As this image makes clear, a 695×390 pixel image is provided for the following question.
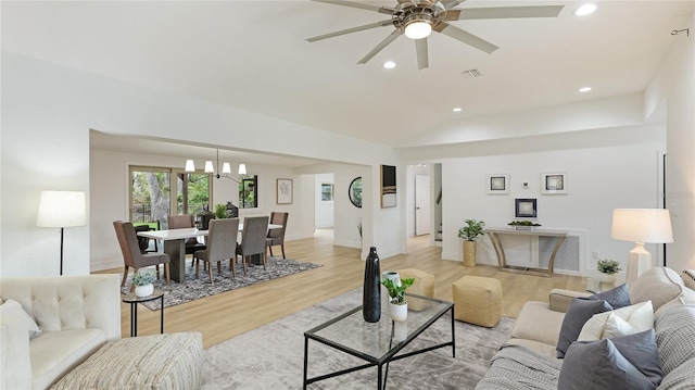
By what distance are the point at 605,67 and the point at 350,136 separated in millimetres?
3729

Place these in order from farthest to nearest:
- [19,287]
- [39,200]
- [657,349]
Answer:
[39,200] > [19,287] > [657,349]

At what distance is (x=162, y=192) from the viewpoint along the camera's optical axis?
22.9ft

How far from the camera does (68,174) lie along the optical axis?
273cm

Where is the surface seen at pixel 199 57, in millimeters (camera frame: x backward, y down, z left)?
(-2895, -1275, 1370)

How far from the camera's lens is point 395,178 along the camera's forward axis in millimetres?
7184

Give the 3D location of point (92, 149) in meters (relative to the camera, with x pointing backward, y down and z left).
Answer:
(-5.82, -0.85, 4.73)

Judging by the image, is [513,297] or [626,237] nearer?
[626,237]

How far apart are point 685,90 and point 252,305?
4579 mm

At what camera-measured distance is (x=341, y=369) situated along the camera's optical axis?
239 cm

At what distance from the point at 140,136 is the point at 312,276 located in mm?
3202

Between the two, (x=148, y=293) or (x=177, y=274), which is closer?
(x=148, y=293)

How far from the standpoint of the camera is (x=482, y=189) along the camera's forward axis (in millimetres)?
6215

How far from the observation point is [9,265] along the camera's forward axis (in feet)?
8.00

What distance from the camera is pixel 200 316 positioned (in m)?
3.50

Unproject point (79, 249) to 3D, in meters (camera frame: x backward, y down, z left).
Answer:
(-2.79, 0.48, 2.39)

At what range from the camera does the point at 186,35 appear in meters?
2.56

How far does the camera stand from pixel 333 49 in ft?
9.76

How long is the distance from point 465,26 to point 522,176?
407cm

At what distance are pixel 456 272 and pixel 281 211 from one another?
5447 millimetres

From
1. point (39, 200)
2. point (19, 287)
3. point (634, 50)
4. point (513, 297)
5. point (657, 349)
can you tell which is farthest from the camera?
point (513, 297)

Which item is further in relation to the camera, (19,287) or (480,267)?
(480,267)

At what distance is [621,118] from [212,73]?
17.6 feet
